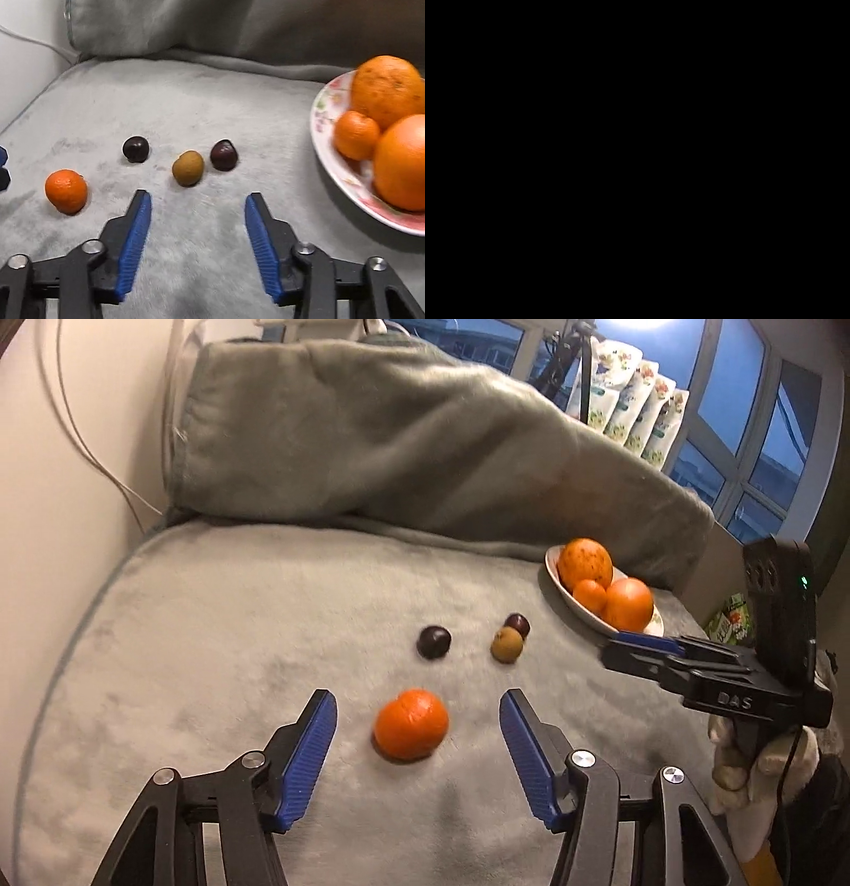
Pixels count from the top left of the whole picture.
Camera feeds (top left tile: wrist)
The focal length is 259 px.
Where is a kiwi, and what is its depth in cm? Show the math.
Location: (188, 168)
Opposite edges: (176, 181), (202, 155)
Size in pixels = sqrt((202 - 176)**2 + (181 - 155)**2) = 37 px
True size ~ 2.9 cm
Depth = focal length * true size / size in pixels = 259 * 2.9 / 37 = 20.3 cm
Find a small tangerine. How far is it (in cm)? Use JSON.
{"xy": [357, 135], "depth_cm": 15.1}
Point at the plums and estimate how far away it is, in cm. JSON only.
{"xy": [136, 149], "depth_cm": 23.0}
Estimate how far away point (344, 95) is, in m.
0.206
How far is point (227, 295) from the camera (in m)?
0.135
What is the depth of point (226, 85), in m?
0.291
